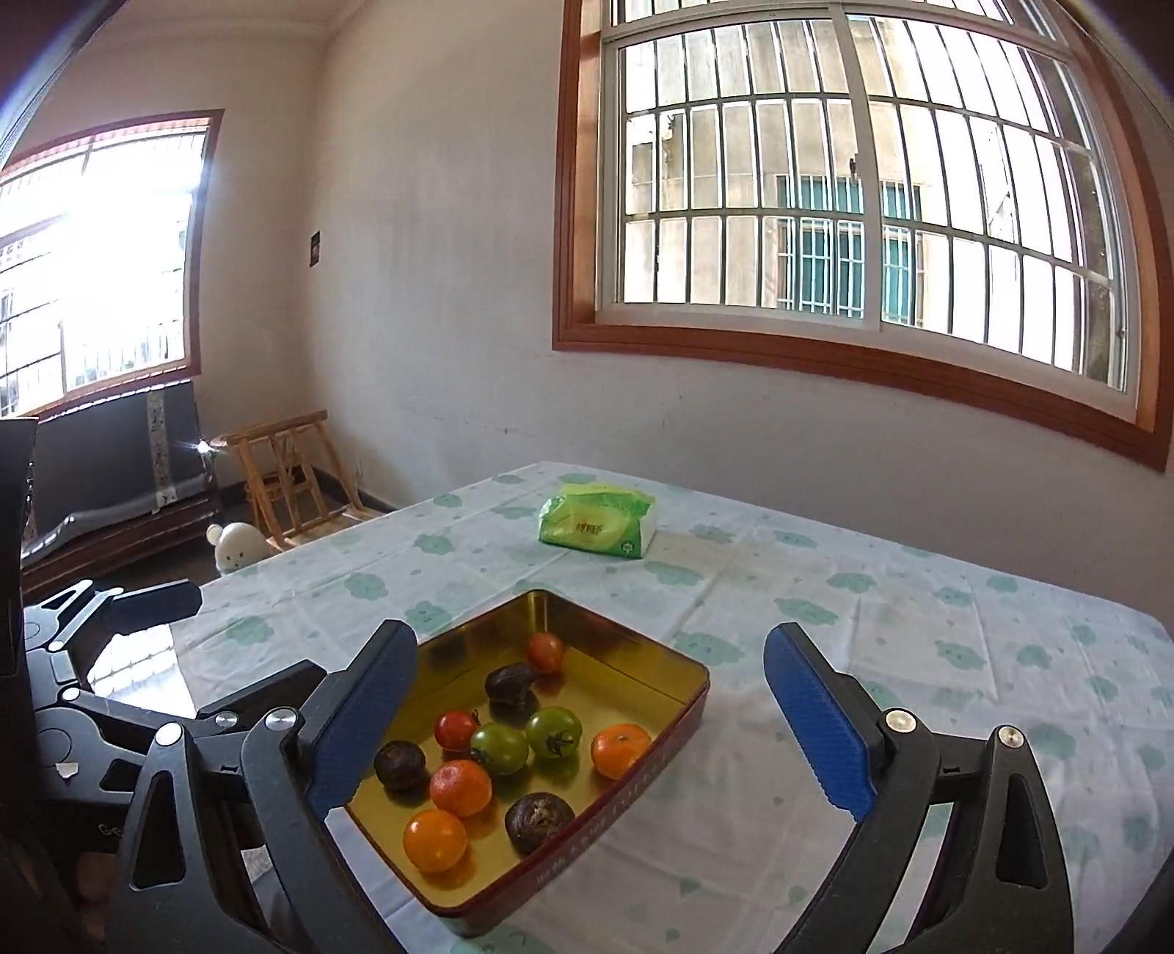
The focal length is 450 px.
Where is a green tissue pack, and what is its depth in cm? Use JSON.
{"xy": [601, 518], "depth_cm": 54.3}
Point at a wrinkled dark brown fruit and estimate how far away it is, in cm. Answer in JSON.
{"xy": [536, 816], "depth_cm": 20.2}
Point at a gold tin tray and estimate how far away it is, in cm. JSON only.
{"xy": [617, 674], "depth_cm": 35.0}
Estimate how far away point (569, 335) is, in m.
1.101
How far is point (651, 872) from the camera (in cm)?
18.7
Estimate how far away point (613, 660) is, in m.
0.352
